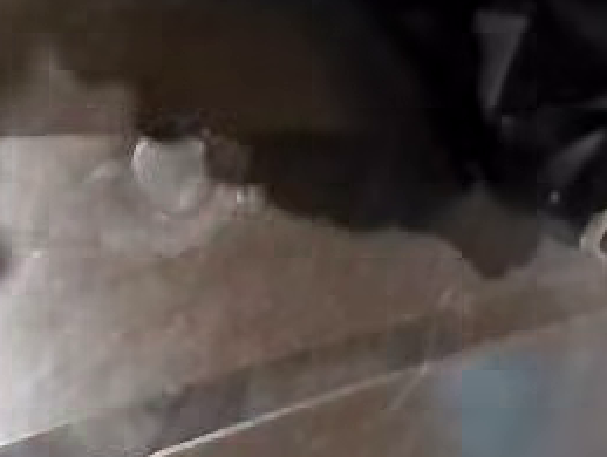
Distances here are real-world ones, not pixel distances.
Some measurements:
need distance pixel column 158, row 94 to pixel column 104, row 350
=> 3.4 centimetres.
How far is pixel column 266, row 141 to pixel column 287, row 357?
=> 3.1 centimetres.
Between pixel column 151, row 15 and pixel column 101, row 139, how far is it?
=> 1.9 centimetres.
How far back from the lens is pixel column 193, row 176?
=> 9.6 centimetres.
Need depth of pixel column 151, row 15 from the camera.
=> 9.6 centimetres.
